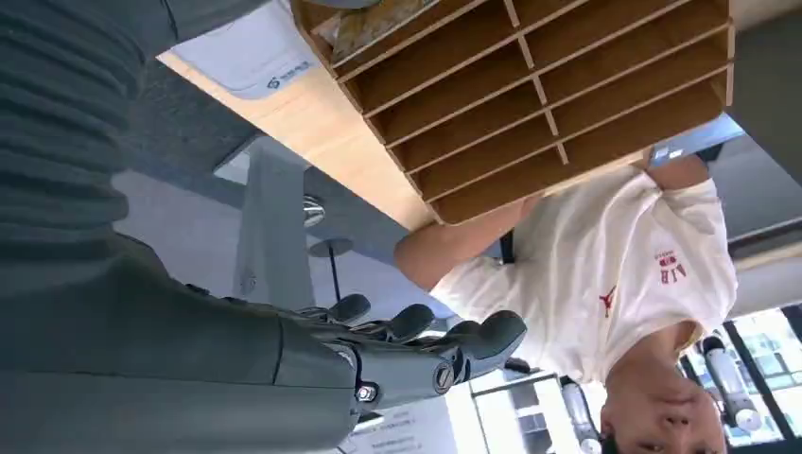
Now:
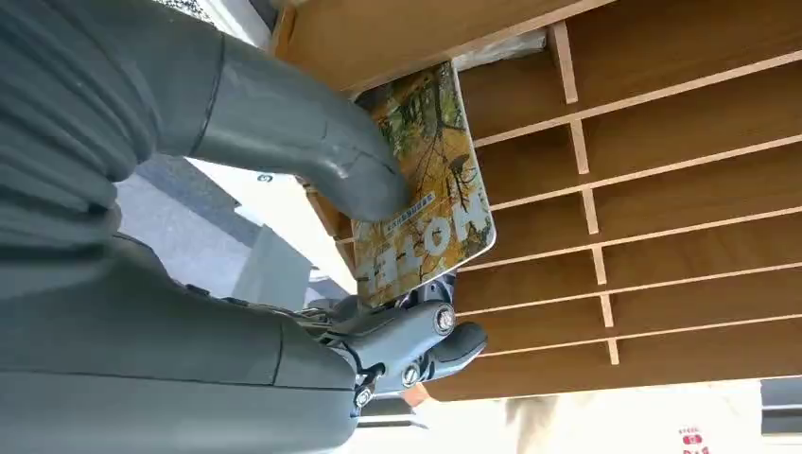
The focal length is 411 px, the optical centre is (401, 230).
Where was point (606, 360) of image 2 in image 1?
[559, 162]
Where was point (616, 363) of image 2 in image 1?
[566, 163]
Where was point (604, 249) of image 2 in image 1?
[544, 75]
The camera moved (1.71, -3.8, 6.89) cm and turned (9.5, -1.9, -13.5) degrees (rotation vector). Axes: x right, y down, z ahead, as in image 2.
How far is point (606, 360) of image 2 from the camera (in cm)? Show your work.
Same point in image 1: (559, 162)
Lens distortion: small
With the camera's turn undone = (559, 162) rotated by (-9.5, 1.9, 13.5) degrees = (577, 270)
Parallax in y = 270 - 360 = -90 px
Pixels from centre = 270 - 230 = 40 px
Depth = (focal length × move down - pixels from centre × move ahead) / parallax = (411 × (-3.8) - 40 × 6.89) / (-90) = (-1561.8 - 275.6) / (-90) = -1837.4 / (-90) = 20.4 cm
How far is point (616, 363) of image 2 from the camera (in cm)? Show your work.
Same point in image 1: (566, 163)
Lens distortion: small
With the camera's turn undone = (566, 163) rotated by (-9.5, 1.9, 13.5) degrees = (584, 273)
Parallax in y = 273 - 363 = -90 px
Pixels from centre = 273 - 230 = 43 px
Depth = (focal length × move down - pixels from centre × move ahead) / parallax = (411 × (-3.8) - 43 × 6.89) / (-90) = (-1561.8 - 296.27) / (-90) = -1858.07 / (-90) = 20.6 cm
